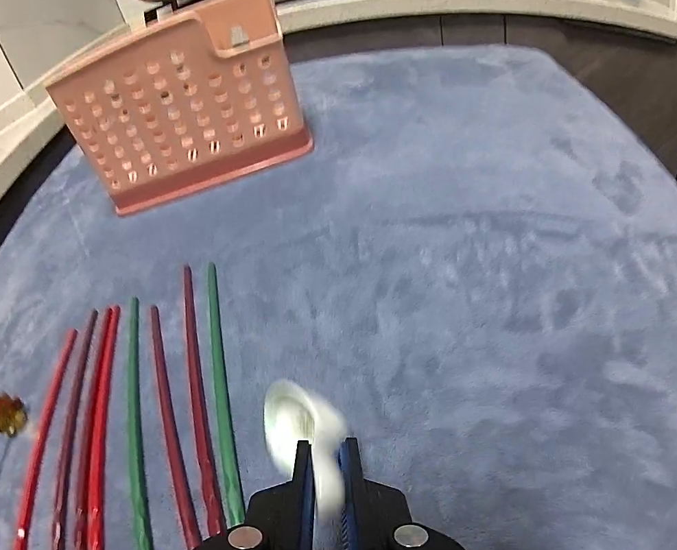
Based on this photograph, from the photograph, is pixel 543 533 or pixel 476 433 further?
pixel 476 433

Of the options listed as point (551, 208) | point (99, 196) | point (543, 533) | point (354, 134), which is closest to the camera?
point (543, 533)

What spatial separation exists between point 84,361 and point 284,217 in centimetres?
16.7

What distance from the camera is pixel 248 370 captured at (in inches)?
8.36

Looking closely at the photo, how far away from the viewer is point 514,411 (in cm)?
17.0

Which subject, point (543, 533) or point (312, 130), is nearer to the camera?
point (543, 533)

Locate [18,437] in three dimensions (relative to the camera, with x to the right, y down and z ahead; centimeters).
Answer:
(-21.5, 9.8, 20.8)

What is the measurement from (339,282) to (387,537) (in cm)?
18.1

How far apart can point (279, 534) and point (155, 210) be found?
0.327m

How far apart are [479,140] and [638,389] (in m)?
0.229

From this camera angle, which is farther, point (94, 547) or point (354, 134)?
point (354, 134)

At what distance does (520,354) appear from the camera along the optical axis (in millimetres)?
189

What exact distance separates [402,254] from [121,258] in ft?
0.708

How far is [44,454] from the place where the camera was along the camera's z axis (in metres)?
0.198

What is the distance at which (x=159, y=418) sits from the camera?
20.2 centimetres

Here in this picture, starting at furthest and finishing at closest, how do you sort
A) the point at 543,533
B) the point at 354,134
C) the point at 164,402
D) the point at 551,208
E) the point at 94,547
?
the point at 354,134, the point at 551,208, the point at 164,402, the point at 94,547, the point at 543,533

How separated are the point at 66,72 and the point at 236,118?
14.1 cm

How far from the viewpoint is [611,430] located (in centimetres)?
15.3

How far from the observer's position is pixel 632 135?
1.024ft

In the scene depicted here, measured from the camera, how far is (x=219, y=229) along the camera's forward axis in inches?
11.83

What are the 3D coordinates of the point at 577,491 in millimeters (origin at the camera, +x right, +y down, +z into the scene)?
(101, 85, 139)

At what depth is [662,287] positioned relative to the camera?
19.8 centimetres

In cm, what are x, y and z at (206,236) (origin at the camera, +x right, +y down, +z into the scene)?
(-9.4, -3.0, 29.8)
